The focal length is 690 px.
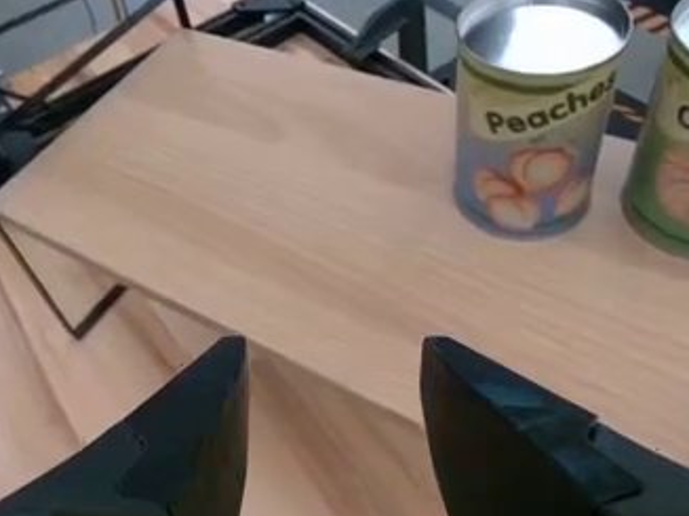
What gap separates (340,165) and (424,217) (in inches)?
2.43

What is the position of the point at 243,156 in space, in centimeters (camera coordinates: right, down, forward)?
(-6.1, -6.0, 40.1)

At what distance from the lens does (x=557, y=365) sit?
0.30m

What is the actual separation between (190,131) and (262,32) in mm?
336

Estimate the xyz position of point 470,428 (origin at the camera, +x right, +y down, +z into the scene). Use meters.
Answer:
(0.015, 0.021, 0.087)

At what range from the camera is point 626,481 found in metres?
0.06

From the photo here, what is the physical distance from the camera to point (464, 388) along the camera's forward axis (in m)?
0.09

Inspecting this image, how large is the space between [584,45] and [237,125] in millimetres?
215

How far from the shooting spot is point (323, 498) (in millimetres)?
420

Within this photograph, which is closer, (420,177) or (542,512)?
(542,512)

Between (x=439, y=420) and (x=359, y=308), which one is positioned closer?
(x=439, y=420)

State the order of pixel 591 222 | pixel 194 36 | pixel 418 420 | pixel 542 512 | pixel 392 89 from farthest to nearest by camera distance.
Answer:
pixel 194 36 → pixel 392 89 → pixel 591 222 → pixel 418 420 → pixel 542 512

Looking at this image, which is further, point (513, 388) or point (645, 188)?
point (645, 188)

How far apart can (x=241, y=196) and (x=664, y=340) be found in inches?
8.61

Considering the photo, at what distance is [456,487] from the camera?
93 millimetres

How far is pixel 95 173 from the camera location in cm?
40.4

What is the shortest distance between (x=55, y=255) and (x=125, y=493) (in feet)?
1.83

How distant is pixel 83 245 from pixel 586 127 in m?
0.26

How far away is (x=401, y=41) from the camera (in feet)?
2.31

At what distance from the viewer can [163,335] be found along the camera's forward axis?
0.51 metres

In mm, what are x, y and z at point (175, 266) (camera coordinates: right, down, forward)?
(-89, 4, 353)

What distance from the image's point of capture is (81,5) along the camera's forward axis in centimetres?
251.5

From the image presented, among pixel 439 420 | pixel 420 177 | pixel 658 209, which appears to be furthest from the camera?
pixel 420 177
